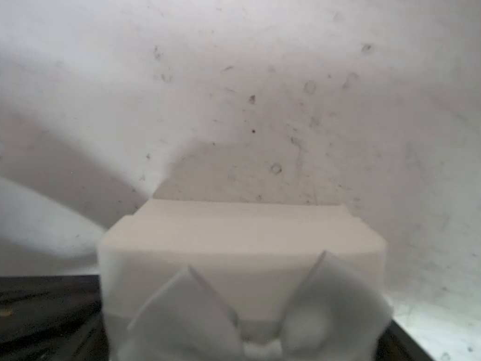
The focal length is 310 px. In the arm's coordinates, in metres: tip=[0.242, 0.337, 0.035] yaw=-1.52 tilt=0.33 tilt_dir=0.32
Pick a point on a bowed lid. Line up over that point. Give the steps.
Bowed lid: pixel (255, 337)
Spot straight below the gripper: (241, 326)
Gap right in the image ≈ 0.005 m
Gap up in the image ≈ 0.012 m, after correcting for the viewing angle (in raw pixels, the point is below the landing spot)
Image right, in the arm's axes = (cos(yaw), sin(yaw)) = (cos(-1.52), sin(-1.52)) = (0.051, -0.999)
Image up, in the arm's axes = (-sin(yaw), cos(yaw)) = (0.999, 0.051)
Move = gap right × image right + gap up × image up = 0.005 × (0.051, -0.999) + 0.012 × (0.999, 0.051) = (0.012, -0.004) m
Target = tip + move = (0.242, 0.337) + (0.012, -0.004) = (0.254, 0.333) m
Length of the move = √(0.012² + (-0.004)²) = 0.013 m
Lined up to begin with (within 0.02 m)? 0.013 < 0.02, so yes
